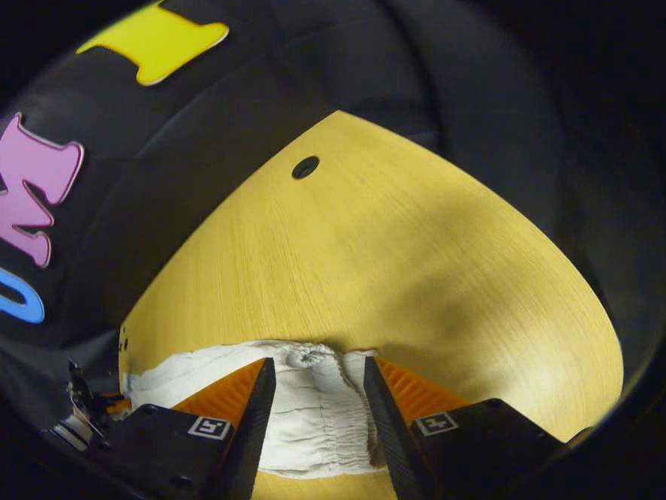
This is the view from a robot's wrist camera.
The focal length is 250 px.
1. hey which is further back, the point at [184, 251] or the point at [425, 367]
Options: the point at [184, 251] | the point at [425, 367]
the point at [184, 251]
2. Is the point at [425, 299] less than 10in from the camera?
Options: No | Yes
Yes
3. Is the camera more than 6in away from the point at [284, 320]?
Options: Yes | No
Yes
